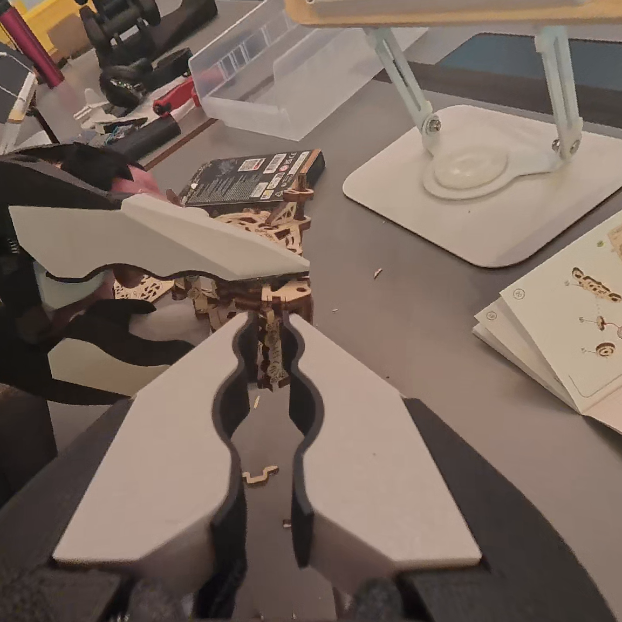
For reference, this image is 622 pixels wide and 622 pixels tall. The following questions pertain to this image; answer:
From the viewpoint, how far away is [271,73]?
2.499 ft

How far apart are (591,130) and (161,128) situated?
60.9 cm

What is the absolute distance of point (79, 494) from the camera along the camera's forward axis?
6.6 cm

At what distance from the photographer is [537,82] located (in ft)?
1.69

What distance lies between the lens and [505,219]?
392 mm

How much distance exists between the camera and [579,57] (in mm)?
518

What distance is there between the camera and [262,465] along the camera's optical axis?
0.31 metres

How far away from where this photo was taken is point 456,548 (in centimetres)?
6.4

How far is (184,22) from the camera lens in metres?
1.12

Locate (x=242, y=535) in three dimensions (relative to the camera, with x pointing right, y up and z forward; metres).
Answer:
(-0.044, -0.143, 0.256)

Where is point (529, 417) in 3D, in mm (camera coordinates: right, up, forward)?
(133, -69, 278)

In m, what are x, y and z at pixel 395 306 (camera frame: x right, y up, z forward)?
(0.067, 0.000, 0.371)

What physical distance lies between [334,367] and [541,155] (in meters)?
0.40

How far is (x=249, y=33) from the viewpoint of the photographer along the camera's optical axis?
70.9 centimetres
